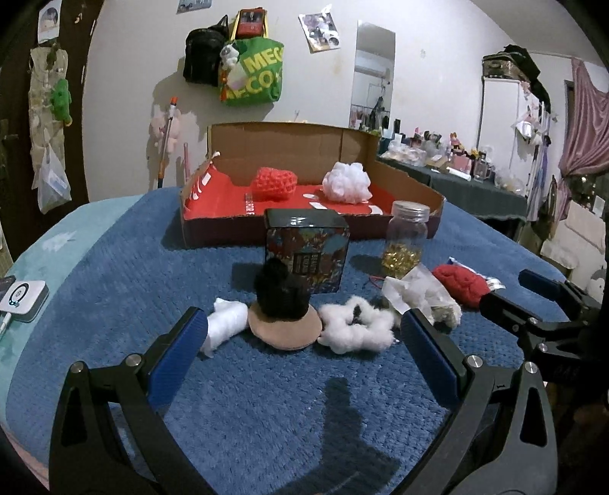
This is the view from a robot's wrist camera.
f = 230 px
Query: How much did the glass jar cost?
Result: The photo can't tell us what the jar cost.
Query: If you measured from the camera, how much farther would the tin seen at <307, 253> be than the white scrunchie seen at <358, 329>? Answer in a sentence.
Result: Behind the white scrunchie seen at <358, 329>, at a greater camera distance, sits the tin seen at <307, 253>, by 3.9 cm.
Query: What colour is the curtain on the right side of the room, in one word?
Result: Pink
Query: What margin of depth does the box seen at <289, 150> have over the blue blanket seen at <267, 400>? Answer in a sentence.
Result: The distance from the camera to the box seen at <289, 150> exceeds that to the blue blanket seen at <267, 400> by 35.9 cm.
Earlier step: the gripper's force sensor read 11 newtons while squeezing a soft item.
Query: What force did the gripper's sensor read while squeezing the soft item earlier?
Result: The sensor read 11 newtons.
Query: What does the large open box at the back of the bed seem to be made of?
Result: It seems to be made of cardboard.
